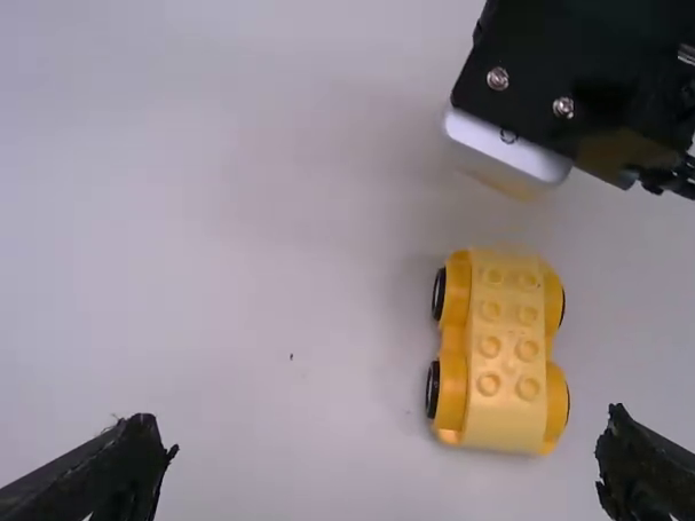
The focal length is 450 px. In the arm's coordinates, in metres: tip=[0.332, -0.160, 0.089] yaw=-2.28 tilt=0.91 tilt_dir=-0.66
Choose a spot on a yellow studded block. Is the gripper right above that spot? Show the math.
Yellow studded block: pixel (497, 394)
Going straight down, the gripper lands at: (393, 470)
Error right in the picture ~ 0.045 m
Error up in the picture ~ 0.026 m
Picture right, in the arm's axes = (cos(yaw), sin(yaw)) = (cos(-2.28), sin(-2.28)) = (-0.651, -0.759)
Picture up, in the arm's axes = (-sin(yaw), cos(yaw)) = (0.759, -0.651)
Move = error right * picture right + error up * picture up = 0.045 * (-0.651, -0.759) + 0.026 * (0.759, -0.651) = (-0.010, -0.051) m
Goal = tip + move = (0.332, -0.160) + (-0.010, -0.051) = (0.322, -0.211) m
Distance to move = sqrt((-0.010)**2 + (-0.051)**2) = 0.052 m
Lined up (within 0.02 m)? 0.052 >= 0.02, so no
